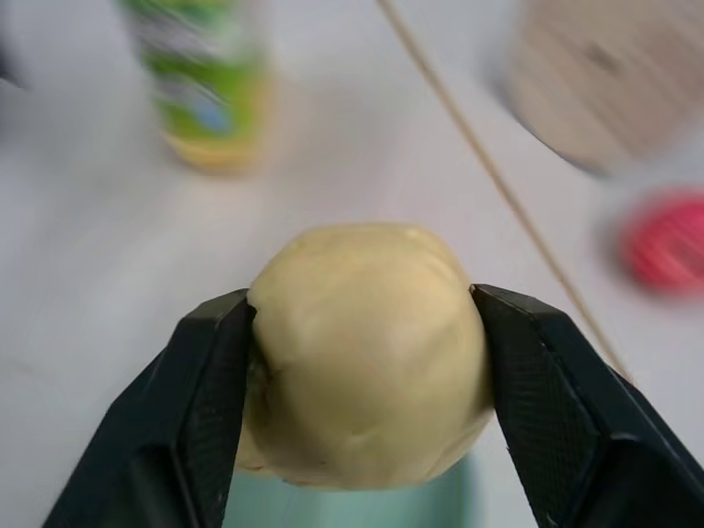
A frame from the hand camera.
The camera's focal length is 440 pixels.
Q: Distance of the spot at (x=370, y=351) from the lens? No need to be exact.
A: 76 mm
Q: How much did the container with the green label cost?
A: The photo doesn't show its price, so I can't tell.
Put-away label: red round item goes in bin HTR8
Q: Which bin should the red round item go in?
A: Bin HTR8
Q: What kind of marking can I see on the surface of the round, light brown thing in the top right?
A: It has a wood-like grain with a darker knot-like spot.
Q: Would you say the point at (x=416, y=290) lies more than 100 mm from where the camera is? (yes/no)
A: No
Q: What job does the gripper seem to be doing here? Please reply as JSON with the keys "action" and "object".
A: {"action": "gripping", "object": "pale yellow rounded item"}
